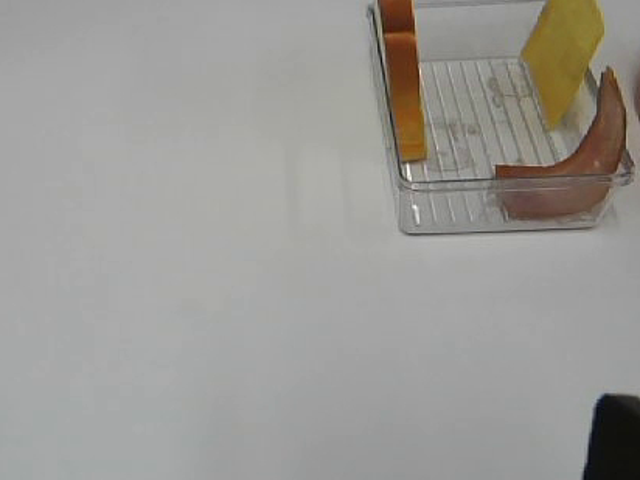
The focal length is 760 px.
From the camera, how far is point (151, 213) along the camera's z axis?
0.49 meters

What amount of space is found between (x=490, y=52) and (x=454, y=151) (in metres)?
0.12

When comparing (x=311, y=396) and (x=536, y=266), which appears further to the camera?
(x=536, y=266)

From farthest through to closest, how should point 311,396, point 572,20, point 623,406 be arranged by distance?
point 572,20, point 311,396, point 623,406

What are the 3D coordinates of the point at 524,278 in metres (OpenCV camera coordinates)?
(0.119, 0.023, 0.456)

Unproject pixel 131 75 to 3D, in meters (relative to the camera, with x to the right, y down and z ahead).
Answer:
(-0.143, -0.125, 0.579)

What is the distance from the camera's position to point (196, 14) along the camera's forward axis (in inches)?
24.87

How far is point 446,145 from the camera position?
0.53m

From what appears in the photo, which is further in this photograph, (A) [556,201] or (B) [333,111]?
(B) [333,111]

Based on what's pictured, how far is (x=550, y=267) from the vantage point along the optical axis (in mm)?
461

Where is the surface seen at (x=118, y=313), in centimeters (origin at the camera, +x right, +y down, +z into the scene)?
(-11.5, 4.2, 43.4)

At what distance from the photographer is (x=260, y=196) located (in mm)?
497

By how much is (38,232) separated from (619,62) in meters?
0.44

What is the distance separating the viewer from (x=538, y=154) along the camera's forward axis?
525 mm

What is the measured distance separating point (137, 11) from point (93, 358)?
1.109 ft

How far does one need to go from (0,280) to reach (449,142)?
1.002 feet

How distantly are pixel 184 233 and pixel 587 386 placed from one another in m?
0.25

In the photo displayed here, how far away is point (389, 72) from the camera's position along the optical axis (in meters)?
0.46

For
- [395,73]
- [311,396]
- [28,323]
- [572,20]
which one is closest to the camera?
[311,396]

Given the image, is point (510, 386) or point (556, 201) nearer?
point (510, 386)

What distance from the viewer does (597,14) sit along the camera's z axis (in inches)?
19.17

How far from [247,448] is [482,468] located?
0.12m

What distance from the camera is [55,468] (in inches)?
14.63
